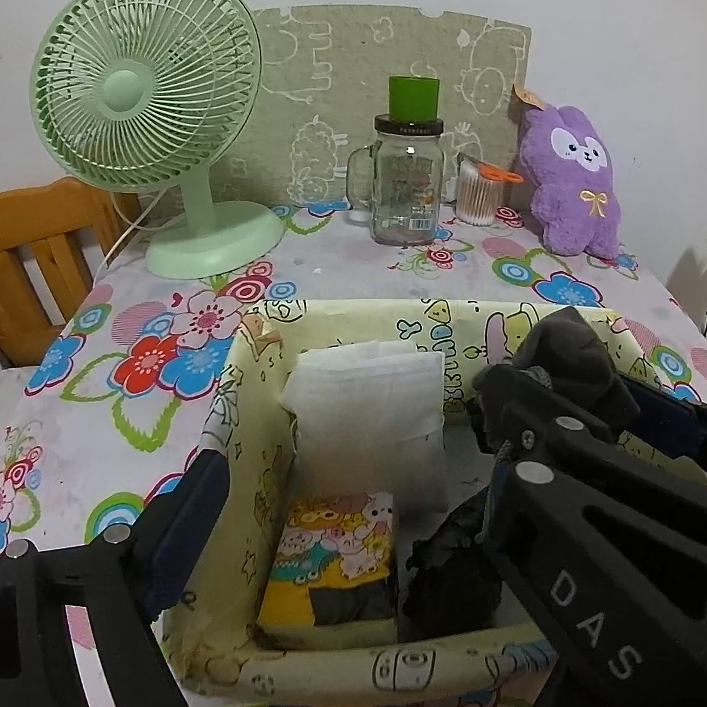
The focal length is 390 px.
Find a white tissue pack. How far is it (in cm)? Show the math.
Location: (368, 409)
Edges: (361, 343), (365, 492)
Span in the image = √((365 - 361)² + (492 - 343)²) = 149 px
Actual span ≈ 6.9 cm
Distance = focal length × actual span / span in the image = 390 × 6.9 / 149 = 18.1 cm
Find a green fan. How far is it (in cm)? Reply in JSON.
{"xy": [147, 99], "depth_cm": 21.9}
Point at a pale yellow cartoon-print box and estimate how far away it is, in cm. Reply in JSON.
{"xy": [255, 409], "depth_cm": 16.2}
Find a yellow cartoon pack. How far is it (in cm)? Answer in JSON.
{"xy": [333, 560], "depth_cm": 14.0}
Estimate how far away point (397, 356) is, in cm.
17.3
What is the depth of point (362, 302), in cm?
17.8
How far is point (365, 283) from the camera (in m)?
0.367
